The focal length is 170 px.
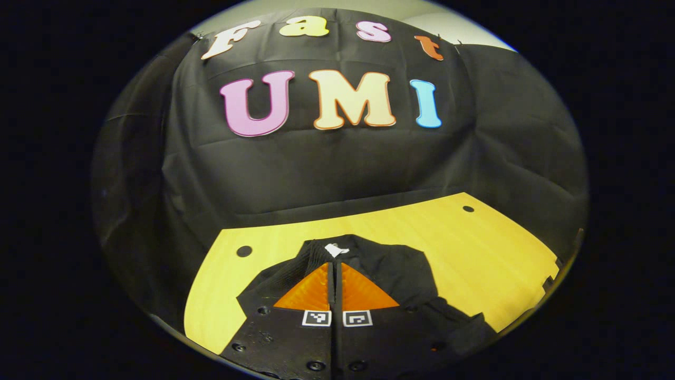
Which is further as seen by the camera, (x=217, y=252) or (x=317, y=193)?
(x=317, y=193)

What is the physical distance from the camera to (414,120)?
61.9 centimetres

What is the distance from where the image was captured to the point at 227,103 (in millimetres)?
462

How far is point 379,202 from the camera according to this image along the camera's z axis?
753mm

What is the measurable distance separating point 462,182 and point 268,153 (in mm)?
1022

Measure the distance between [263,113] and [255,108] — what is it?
0.141ft

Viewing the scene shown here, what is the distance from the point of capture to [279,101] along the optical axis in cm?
50.5

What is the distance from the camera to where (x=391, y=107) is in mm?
583

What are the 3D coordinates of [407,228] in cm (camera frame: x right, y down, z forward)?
(20.5, 12.3, 45.0)

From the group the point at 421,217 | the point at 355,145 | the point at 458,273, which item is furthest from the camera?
the point at 355,145

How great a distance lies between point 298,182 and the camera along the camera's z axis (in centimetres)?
64.7

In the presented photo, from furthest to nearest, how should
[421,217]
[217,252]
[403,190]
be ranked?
[403,190], [421,217], [217,252]

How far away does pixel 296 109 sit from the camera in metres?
0.53

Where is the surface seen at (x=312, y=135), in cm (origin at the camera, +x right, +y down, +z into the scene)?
(-9.1, -23.5, 58.4)

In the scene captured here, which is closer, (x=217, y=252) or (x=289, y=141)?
(x=217, y=252)

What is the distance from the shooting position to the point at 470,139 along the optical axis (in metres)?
0.70

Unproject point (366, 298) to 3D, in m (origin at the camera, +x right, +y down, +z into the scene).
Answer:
(0.017, 0.072, 0.078)

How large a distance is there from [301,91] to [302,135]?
0.663ft

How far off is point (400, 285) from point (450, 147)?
2.634 ft

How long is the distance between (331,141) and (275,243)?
17.64 inches

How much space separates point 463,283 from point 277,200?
69.9 centimetres

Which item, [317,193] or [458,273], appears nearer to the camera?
[458,273]

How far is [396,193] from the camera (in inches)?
29.55
